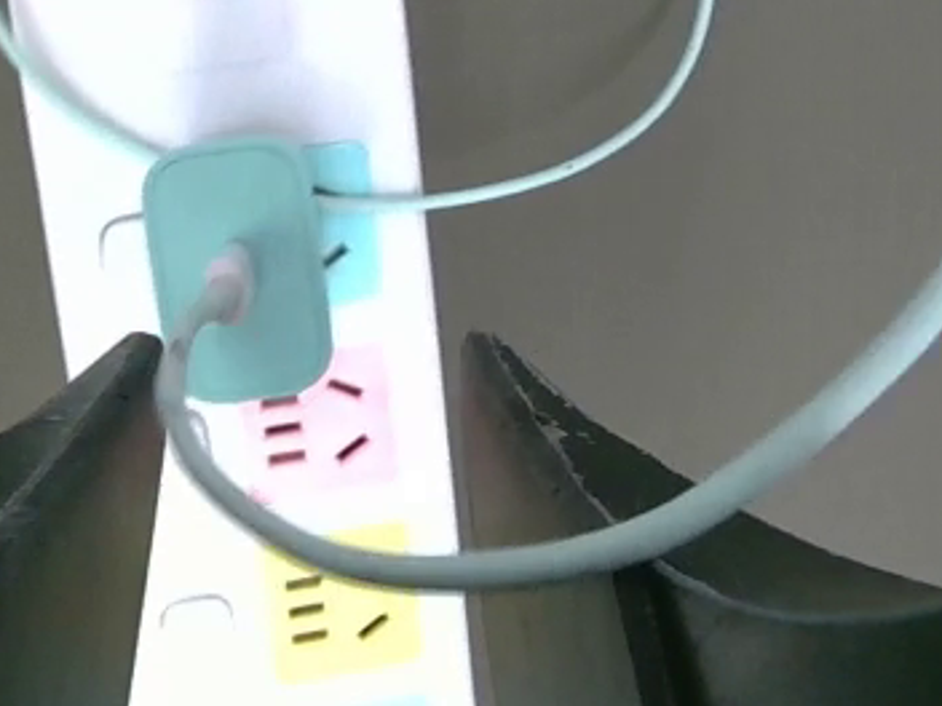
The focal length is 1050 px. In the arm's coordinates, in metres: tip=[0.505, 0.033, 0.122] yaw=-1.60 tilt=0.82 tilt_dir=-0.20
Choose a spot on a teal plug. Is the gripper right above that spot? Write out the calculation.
Teal plug: at (242, 191)
Going straight down, the gripper lands at: (270, 302)
Gap right in the picture ~ -0.006 m
Gap up in the picture ~ 0.021 m
Picture right, in the arm's axes = (cos(yaw), sin(yaw)) = (cos(-1.60), sin(-1.60)) = (-0.029, -1.000)
Picture up, in the arm's axes = (-sin(yaw), cos(yaw)) = (1.000, -0.029)
Move = gap right * picture right + gap up * picture up = -0.006 * (-0.029, -1.000) + 0.021 * (1.000, -0.029) = (0.021, 0.005) m
Target = tip + move = (0.505, 0.033) + (0.021, 0.005) = (0.526, 0.038) m
Distance to move = sqrt(0.021**2 + 0.005**2) = 0.022 m
Lined up (within 0.02 m)? 0.022 >= 0.02, so no
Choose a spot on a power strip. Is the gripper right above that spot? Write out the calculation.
Power strip: at (301, 699)
Going straight down, the gripper lands at: (270, 302)
Gap right in the picture ~ 0.011 m
Gap up in the picture ~ -0.094 m
Picture right, in the arm's axes = (cos(yaw), sin(yaw)) = (cos(-1.60), sin(-1.60)) = (-0.029, -1.000)
Picture up, in the arm's axes = (-sin(yaw), cos(yaw)) = (1.000, -0.029)
Move = gap right * picture right + gap up * picture up = 0.011 * (-0.029, -1.000) + (-0.094) * (1.000, -0.029) = (-0.094, -0.008) m
Target = tip + move = (0.505, 0.033) + (-0.094, -0.008) = (0.411, 0.025) m
Distance to move = sqrt((-0.094)**2 + (-0.008)**2) = 0.094 m
Lined up (within 0.02 m)? 0.094 >= 0.02, so no
